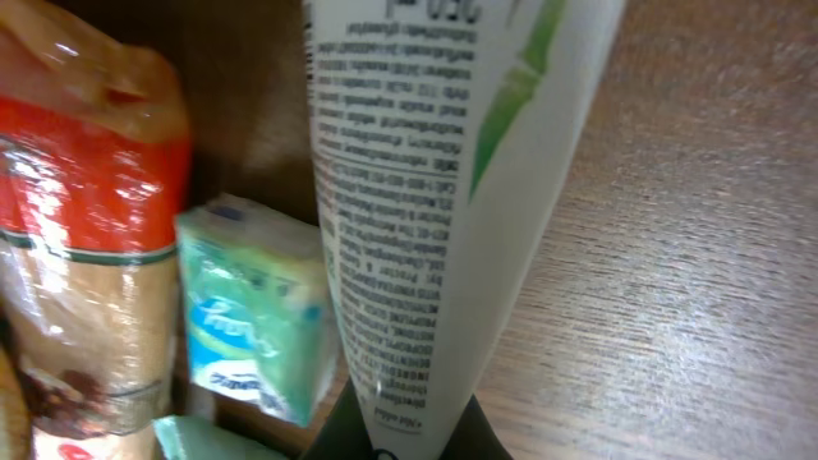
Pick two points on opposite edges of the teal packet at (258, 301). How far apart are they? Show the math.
Actual size ≈ 7.9 cm
Opposite edges: (249, 201), (270, 414)
Size in pixels = √((270 − 249)² + (414 − 201)²) = 214 px
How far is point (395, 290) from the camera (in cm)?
6.3
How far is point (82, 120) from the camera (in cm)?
10.7
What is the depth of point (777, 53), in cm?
9.4
